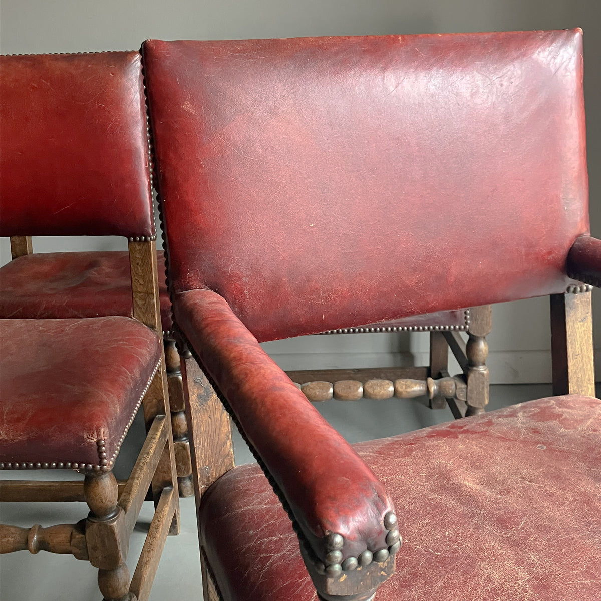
Q: Along whichever side is longest, how long is the red leather chair back at [368, 171]? Tell me briefly.
A: around 20.9 inches
Q: 2 inches of clearance, enough for the padded leather armrest at [291, 438]?
A: nope
Q: Which one is less deep in the scene, the red leather chair back at [368, 171] or the padded leather armrest at [291, 438]? Tell me briefly.
A: the padded leather armrest
